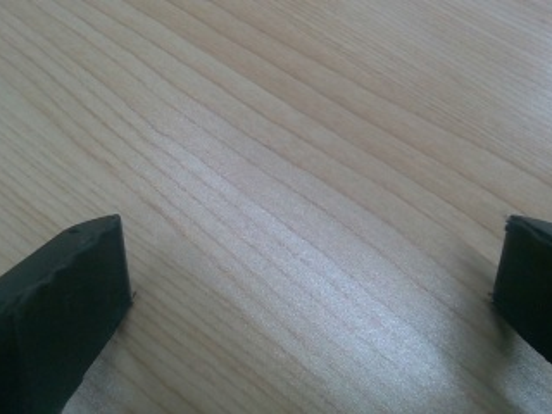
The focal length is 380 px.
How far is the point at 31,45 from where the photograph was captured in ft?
0.450

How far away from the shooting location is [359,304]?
96 millimetres

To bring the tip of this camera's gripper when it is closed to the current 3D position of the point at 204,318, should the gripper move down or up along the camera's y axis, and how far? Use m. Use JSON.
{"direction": "down", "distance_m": 0.022}

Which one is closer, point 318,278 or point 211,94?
point 318,278

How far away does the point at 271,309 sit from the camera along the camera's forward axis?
9.5cm

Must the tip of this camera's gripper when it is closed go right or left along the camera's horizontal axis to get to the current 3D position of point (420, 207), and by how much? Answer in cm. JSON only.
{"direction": "right", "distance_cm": 3.2}

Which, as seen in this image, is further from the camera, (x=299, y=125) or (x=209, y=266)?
(x=299, y=125)

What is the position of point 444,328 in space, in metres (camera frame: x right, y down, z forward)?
(0.042, 0.031, 0.093)

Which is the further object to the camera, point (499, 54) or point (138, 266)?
point (499, 54)

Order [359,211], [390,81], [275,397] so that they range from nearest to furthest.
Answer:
[275,397]
[359,211]
[390,81]

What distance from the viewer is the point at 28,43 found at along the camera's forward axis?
0.451ft

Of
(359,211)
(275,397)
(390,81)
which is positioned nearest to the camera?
(275,397)

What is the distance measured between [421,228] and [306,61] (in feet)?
0.233

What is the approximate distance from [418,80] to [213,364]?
0.111 m

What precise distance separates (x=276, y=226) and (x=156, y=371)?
0.155 feet

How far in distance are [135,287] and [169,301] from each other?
1.0 cm

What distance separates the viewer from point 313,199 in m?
0.109

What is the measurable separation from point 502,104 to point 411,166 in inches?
1.67

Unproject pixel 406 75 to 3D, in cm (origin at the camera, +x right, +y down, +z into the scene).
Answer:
(4.5, -4.6, 13.0)

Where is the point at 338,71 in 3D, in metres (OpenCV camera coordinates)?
(0.022, -0.047, 0.131)

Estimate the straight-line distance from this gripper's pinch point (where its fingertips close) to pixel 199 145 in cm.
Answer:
4.2

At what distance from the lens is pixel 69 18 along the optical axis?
144mm

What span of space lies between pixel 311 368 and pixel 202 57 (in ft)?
0.354

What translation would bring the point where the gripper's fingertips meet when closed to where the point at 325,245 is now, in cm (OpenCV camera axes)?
(0.4, 0.4, -0.9)

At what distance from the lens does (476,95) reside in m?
0.126

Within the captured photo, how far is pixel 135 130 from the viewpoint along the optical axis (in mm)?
120

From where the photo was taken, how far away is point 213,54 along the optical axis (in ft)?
0.442
